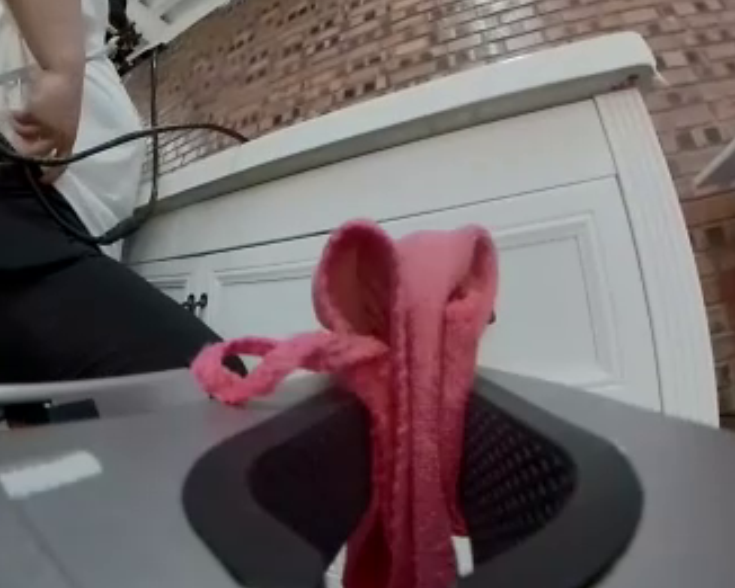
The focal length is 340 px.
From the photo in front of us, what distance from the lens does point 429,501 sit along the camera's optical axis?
3.86 inches

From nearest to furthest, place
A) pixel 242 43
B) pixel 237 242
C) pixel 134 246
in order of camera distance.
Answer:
pixel 237 242 → pixel 134 246 → pixel 242 43

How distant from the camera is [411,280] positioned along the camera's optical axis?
3.52 inches

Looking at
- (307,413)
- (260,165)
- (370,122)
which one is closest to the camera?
(307,413)

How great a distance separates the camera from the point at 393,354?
8.9 centimetres

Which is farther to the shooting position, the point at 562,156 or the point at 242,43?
the point at 242,43

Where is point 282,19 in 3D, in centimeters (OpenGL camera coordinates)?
(-47.6, 131.3, -132.3)

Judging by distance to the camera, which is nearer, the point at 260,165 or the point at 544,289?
the point at 544,289

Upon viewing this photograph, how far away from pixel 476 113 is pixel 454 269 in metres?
0.30

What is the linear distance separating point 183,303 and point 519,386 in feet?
1.88

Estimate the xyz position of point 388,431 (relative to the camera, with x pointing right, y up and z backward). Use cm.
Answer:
(0.5, -3.7, -9.4)

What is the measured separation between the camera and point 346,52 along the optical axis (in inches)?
42.52

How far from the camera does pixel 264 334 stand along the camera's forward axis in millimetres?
461

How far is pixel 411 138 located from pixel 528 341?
253 millimetres

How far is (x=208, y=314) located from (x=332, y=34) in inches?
48.56

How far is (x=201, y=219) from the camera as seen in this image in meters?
0.55

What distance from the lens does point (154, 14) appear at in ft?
6.90

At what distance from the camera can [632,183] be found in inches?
9.75

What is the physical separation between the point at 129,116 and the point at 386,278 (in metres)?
0.63

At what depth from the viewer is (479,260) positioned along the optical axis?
0.10 meters

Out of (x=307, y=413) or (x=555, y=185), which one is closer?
(x=307, y=413)

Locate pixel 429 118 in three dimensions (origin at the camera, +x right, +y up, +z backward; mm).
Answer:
(64, 185, -325)

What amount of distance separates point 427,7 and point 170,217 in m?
1.10
